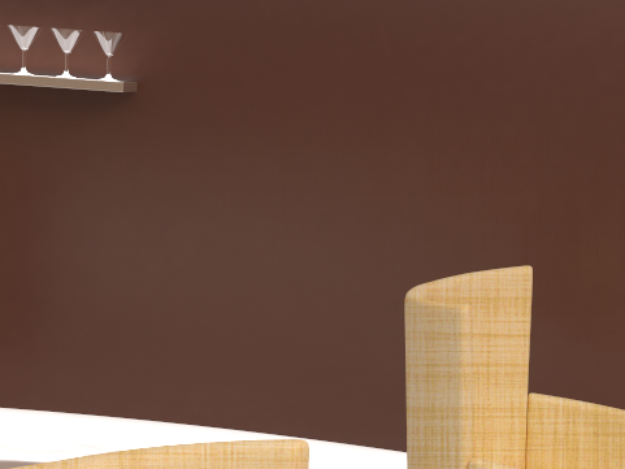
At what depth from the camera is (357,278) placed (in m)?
4.32

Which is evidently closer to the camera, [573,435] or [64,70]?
[573,435]

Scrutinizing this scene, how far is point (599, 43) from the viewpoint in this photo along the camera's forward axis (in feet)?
13.2

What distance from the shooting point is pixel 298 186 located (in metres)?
4.31

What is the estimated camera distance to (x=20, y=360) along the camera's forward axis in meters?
4.48

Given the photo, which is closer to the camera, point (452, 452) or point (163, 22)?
point (452, 452)

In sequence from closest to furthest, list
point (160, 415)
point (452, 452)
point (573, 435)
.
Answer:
point (452, 452)
point (573, 435)
point (160, 415)

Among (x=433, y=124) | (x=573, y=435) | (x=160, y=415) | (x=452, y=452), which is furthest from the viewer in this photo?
(x=160, y=415)

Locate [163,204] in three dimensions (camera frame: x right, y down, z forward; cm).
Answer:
(-57, -11, 438)

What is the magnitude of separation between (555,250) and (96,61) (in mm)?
1822

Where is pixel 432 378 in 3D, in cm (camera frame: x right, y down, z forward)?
(27, 32, 257)

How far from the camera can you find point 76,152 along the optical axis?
4.37m

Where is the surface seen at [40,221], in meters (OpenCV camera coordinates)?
(-1.05, -0.05, 4.40)

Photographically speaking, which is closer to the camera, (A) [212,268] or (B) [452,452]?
(B) [452,452]

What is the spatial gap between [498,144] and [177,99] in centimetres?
119

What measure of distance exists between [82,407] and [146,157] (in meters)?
1.02

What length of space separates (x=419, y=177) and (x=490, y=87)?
405 mm

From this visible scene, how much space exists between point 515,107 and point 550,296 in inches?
27.1

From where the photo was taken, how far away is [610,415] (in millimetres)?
3028

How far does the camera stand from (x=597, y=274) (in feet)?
13.5

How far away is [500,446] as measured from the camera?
3.09m

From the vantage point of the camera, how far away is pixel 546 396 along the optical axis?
311cm

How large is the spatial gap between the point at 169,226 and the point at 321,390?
2.80 feet
